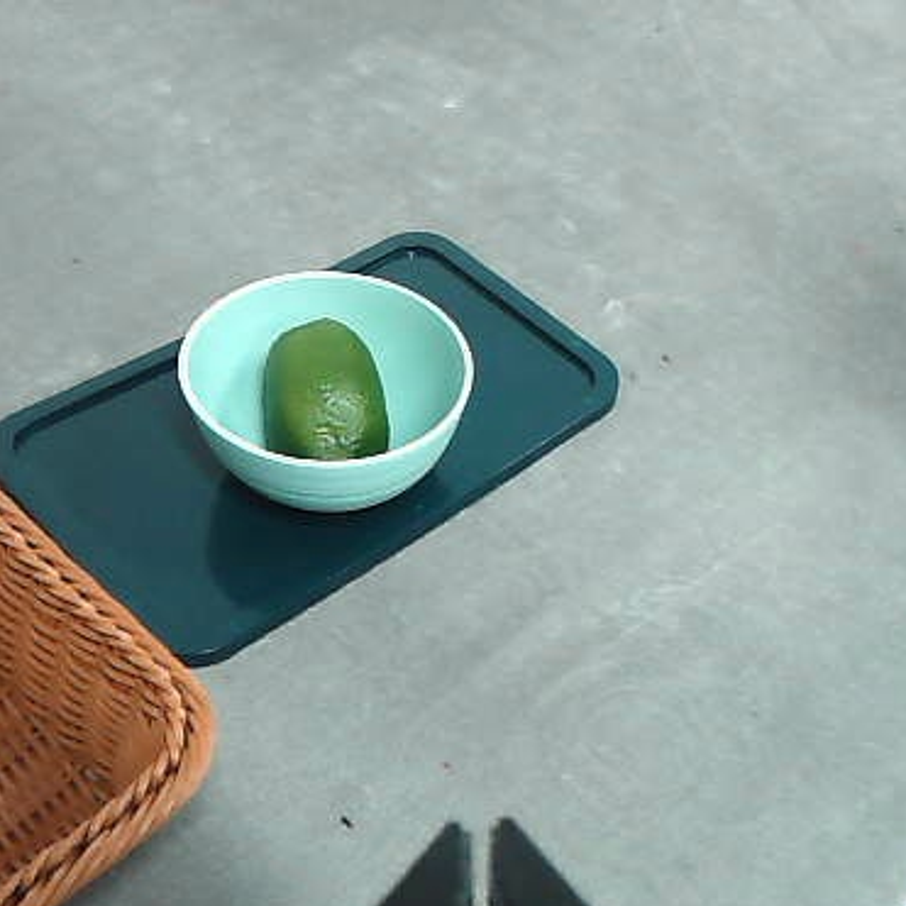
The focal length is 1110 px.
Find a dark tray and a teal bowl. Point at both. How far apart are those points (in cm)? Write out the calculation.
Dark tray: at (108, 462), depth ≈ 49.0 cm
Teal bowl: at (418, 347), depth ≈ 49.0 cm
Offset in the image plane ≈ 14.6 cm
Depth offset = 49.0 - 49.0 = 0.0 cm
Straight-line distance = sqrt(offset in the image plane^2 + depth offset^2) = sqrt(14.6^2 + 0.0^2) = 14.6 cm
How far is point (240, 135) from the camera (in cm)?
65.8
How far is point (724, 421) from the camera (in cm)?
54.0
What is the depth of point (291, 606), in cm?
45.1
